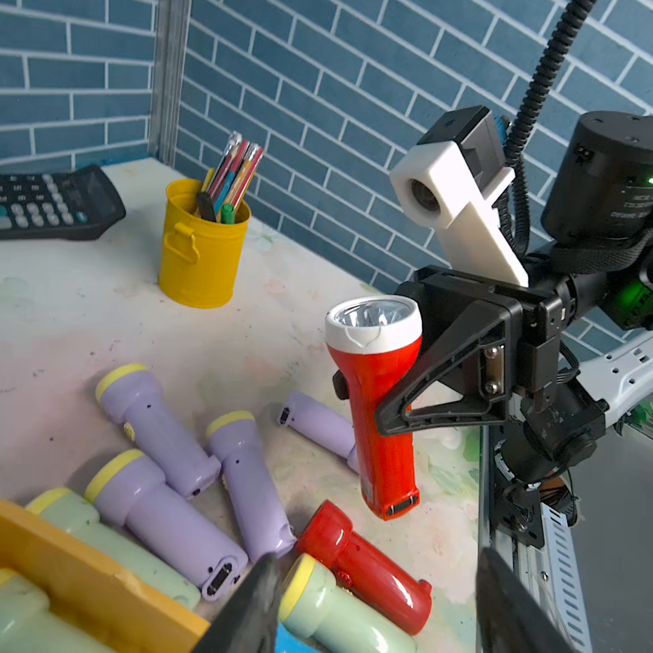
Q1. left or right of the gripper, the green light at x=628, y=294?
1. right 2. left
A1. 1. right

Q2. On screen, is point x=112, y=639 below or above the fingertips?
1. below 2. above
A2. 1. below

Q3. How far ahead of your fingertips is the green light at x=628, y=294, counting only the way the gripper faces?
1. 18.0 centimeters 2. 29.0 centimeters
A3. 1. 18.0 centimeters

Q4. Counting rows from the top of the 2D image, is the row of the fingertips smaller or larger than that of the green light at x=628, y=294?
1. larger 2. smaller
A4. 1. larger

